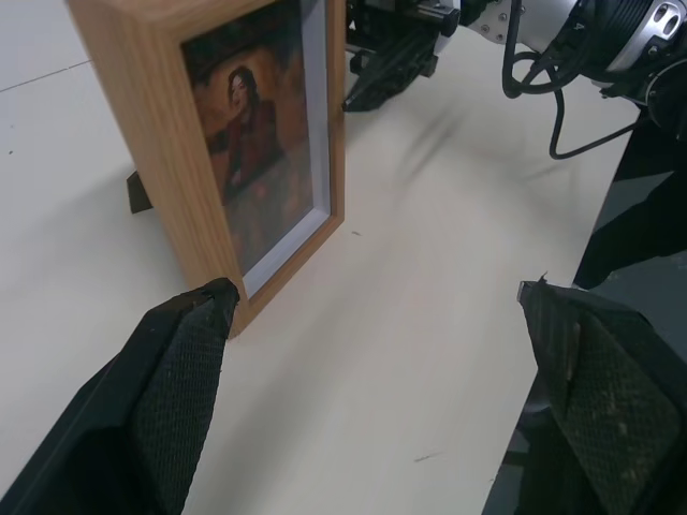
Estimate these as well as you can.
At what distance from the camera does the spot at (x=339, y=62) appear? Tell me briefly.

The depth is 0.21 meters.

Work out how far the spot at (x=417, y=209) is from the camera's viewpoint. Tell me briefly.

About 0.34 meters.

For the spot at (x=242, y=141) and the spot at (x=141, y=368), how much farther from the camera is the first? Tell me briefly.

Close to 0.12 meters.

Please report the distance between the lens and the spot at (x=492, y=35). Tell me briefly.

0.30 meters or so.

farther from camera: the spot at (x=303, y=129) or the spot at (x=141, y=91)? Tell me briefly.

The spot at (x=303, y=129) is further away.

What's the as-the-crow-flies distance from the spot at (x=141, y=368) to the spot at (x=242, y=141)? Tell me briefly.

Straight line: 0.14 meters.

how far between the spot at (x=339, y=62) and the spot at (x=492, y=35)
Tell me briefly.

I'd say 0.15 meters.

